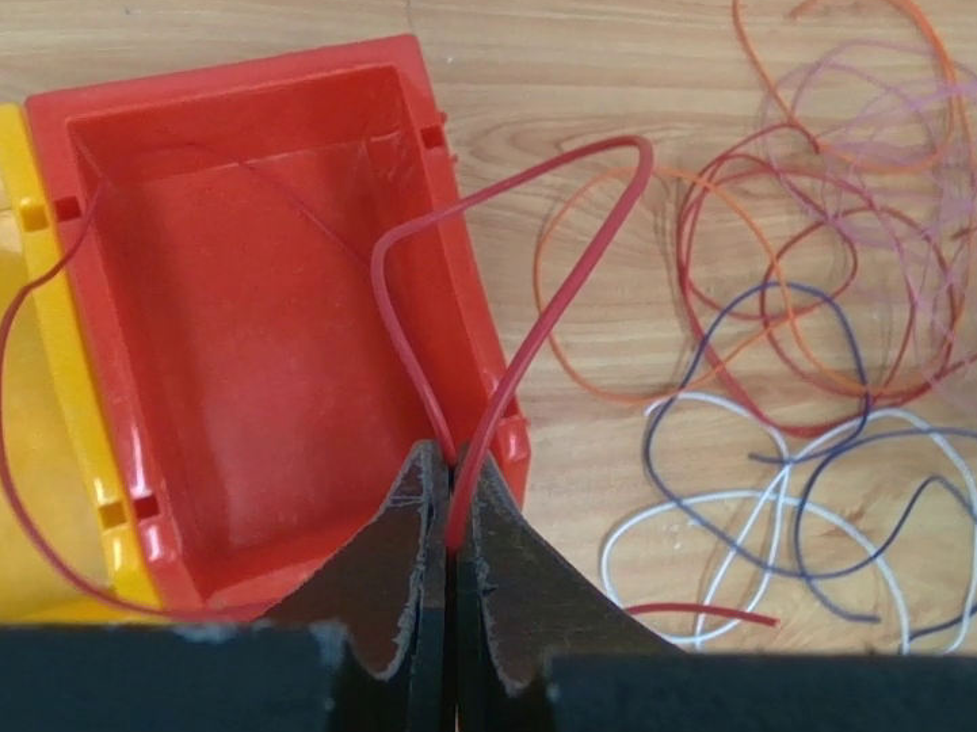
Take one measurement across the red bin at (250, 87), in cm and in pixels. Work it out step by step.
Real size ≈ 11.8 cm
Edges: (95, 368), (477, 273)
Size in the image = √((477 − 95)² + (368 − 273)²) = 394 px
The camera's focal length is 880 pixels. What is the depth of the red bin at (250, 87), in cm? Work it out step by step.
Depth = focal length × real size / size in the image = 880 × 11.8 / 394 = 26.4 cm
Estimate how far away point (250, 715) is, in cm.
3.1
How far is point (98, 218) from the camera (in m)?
0.268
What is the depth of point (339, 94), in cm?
29.0
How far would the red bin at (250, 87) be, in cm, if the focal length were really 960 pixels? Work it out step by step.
Depth = focal length × real size / size in the image = 960 × 11.8 / 394 = 28.8 cm
